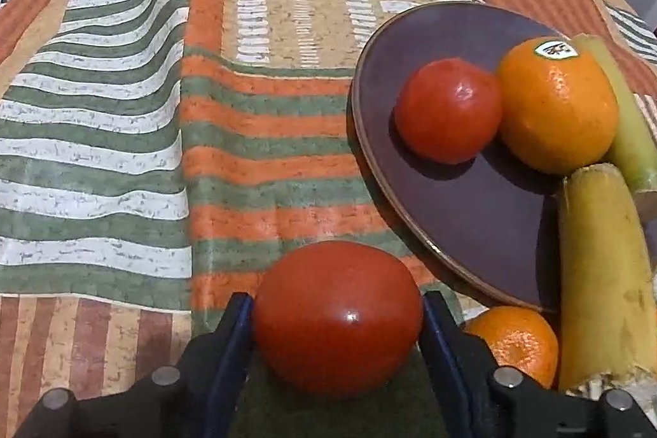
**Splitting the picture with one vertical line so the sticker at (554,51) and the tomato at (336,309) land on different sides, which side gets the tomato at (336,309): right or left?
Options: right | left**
left

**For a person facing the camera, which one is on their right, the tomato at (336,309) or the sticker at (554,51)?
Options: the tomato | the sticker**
the tomato

